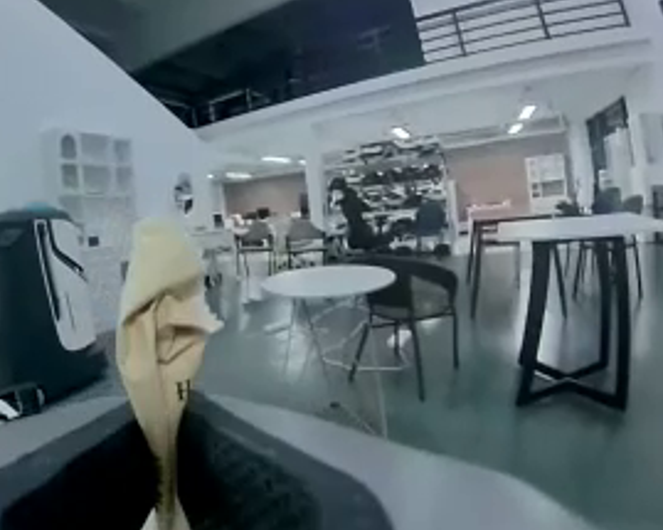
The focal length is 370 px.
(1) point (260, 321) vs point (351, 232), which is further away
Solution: point (351, 232)
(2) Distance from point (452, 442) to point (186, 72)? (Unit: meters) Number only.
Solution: 10.11
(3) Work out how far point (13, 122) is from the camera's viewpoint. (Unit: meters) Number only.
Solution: 2.17
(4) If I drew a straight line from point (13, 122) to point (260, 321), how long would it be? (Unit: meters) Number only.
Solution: 2.86
